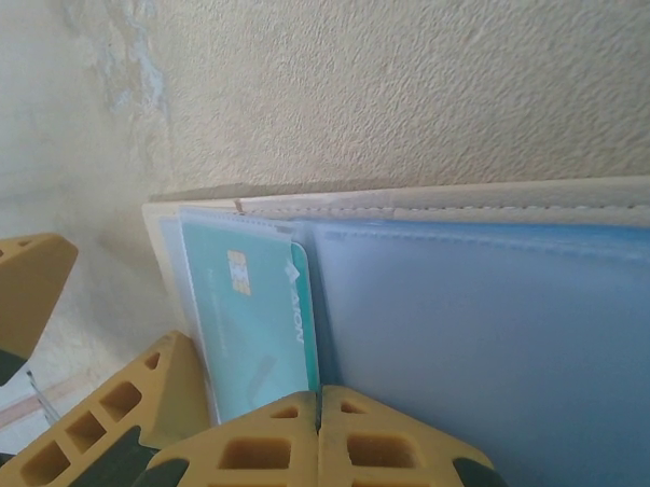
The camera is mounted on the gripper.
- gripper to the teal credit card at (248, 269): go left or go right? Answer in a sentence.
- Compared with the jaws, the teal credit card at (248, 269) is off to the left.
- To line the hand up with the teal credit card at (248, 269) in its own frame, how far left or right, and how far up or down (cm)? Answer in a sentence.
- Aligning the claw with the teal credit card at (248, 269) in the gripper's own frame takes 1.9 cm left and 2.0 cm up.
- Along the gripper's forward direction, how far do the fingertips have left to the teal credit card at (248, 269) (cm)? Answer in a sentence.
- Along the gripper's pointing direction, the teal credit card at (248, 269) lies ahead of the fingertips by 2.7 cm.
